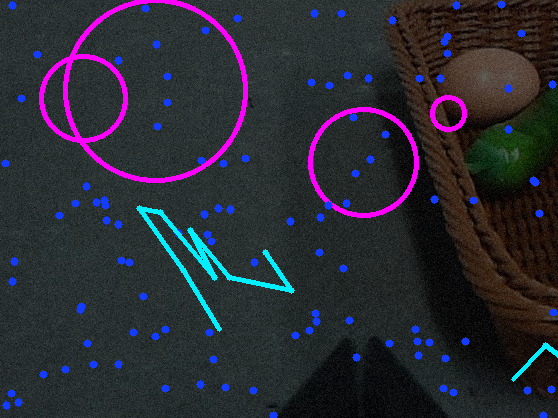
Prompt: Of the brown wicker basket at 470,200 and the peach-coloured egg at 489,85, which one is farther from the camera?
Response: The peach-coloured egg

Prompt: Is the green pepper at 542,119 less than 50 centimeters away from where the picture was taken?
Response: Yep

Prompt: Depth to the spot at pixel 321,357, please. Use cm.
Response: 29.5 centimeters

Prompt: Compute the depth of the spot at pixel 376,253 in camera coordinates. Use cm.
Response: 34.9 centimeters

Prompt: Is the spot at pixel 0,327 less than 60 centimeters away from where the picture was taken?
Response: Yep

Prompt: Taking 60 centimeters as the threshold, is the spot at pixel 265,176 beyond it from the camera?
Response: Nope

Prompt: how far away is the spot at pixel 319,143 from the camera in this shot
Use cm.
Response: 44.0 centimeters

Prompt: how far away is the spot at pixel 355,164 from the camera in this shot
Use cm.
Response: 41.8 centimeters

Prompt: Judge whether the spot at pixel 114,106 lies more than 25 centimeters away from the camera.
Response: Yep

